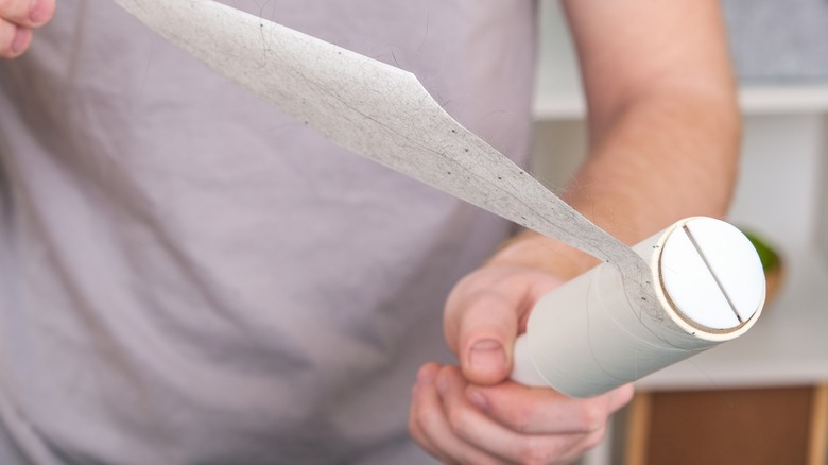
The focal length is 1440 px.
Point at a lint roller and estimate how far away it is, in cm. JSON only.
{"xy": [637, 340], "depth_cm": 56.2}
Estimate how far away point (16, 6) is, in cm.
64.4
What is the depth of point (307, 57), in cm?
54.2
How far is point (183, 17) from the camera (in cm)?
56.9
